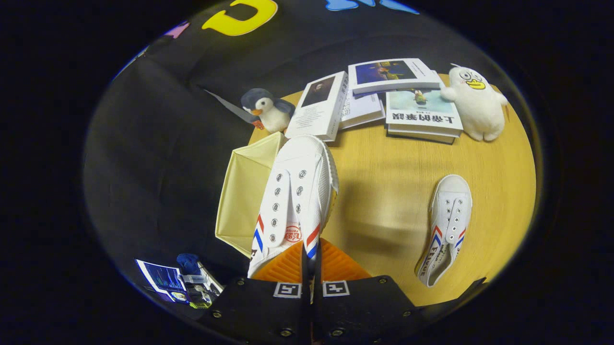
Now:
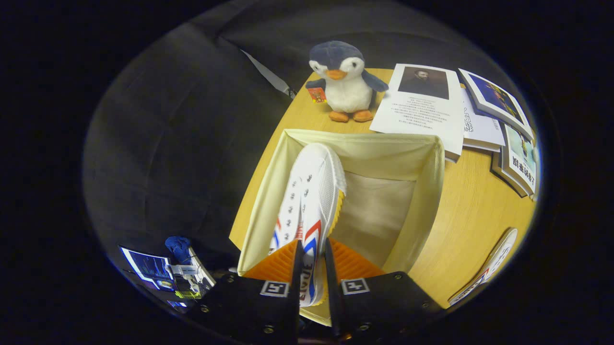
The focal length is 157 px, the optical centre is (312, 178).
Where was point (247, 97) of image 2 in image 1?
[223, 133]
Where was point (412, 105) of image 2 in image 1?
[305, 114]
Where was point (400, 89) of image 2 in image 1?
[302, 105]
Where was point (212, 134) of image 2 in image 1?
[202, 166]
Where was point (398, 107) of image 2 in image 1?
[298, 119]
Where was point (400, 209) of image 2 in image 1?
hidden
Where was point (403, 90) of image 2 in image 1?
[303, 105]
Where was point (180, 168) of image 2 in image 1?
[181, 194]
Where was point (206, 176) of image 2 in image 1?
[203, 199]
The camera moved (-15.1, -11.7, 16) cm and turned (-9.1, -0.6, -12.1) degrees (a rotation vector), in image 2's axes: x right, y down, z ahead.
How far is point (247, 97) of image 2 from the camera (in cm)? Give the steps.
Same point in image 1: (223, 133)
Lens distortion: too large to triangulate
Depth by eye ~ 69.5 cm
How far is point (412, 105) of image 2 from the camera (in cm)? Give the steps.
Same point in image 1: (305, 114)
Lens distortion: too large to triangulate
Depth by eye ~ 22.3 cm
